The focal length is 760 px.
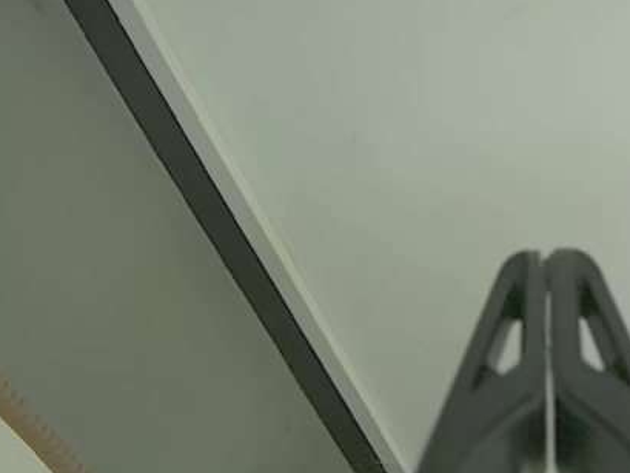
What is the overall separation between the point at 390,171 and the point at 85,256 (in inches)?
10.81

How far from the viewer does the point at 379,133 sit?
0.72 m

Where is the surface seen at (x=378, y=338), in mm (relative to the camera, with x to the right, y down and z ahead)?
(73, 115, 870)

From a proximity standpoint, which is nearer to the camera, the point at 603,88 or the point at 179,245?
the point at 603,88

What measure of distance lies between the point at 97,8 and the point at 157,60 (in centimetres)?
6.6

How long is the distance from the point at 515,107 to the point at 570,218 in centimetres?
12.8

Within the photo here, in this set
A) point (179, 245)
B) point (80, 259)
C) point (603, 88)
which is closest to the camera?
point (603, 88)

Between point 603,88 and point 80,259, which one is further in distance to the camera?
point 80,259

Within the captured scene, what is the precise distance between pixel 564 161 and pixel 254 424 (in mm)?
443

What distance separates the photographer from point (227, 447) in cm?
82.3

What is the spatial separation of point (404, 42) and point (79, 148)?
30.2 cm

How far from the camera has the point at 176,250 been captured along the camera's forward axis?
81.5 cm

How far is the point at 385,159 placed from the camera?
73.4 cm

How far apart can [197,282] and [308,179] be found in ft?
0.53

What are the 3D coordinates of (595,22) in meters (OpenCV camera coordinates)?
(0.229, -0.180, 0.589)

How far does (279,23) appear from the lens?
2.270 feet

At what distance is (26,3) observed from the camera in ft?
2.35

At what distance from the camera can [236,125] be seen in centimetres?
76.9

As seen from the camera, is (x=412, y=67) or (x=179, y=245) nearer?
(x=412, y=67)

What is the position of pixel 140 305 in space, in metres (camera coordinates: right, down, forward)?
(-0.153, 0.063, 0.764)

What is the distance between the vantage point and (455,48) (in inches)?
25.45

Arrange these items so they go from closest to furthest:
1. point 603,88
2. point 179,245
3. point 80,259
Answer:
point 603,88
point 80,259
point 179,245

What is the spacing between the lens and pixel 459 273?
30.80 inches
